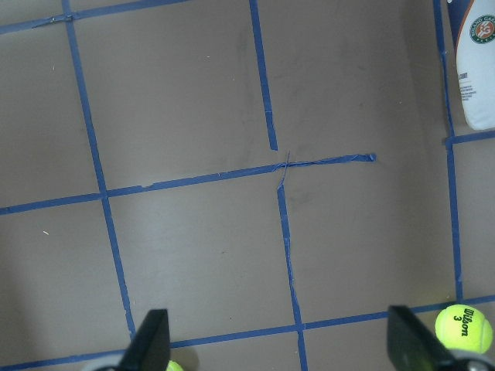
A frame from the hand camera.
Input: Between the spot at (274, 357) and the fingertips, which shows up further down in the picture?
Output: The spot at (274, 357)
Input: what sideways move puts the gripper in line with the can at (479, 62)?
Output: Right by 10.2 inches
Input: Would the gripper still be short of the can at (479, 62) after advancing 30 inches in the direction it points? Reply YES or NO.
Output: NO
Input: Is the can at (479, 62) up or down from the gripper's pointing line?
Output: Up
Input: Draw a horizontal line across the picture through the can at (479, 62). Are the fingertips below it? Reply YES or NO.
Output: YES
